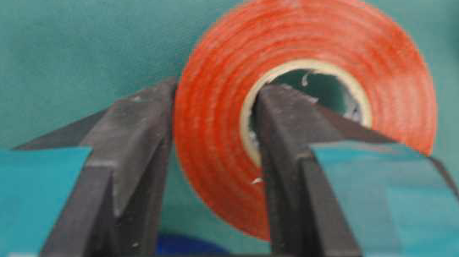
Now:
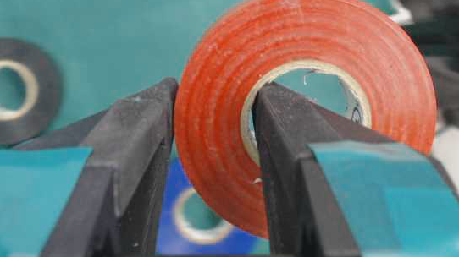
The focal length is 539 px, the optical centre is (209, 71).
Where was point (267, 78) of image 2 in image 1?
moved
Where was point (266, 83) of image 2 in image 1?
moved
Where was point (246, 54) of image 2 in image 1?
moved
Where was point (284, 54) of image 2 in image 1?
moved
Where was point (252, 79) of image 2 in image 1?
moved
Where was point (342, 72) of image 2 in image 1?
moved
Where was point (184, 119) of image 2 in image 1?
moved
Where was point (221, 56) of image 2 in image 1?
moved
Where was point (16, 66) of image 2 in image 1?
out of view
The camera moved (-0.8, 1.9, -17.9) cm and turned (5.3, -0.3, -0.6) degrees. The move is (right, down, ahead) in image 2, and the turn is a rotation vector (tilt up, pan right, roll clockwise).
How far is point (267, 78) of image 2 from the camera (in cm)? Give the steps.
Same point in image 1: it moved, so can't triangulate
Depth ≈ 14.2 cm
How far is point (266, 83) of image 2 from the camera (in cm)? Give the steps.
Same point in image 1: it moved, so can't triangulate
Depth ≈ 14.7 cm
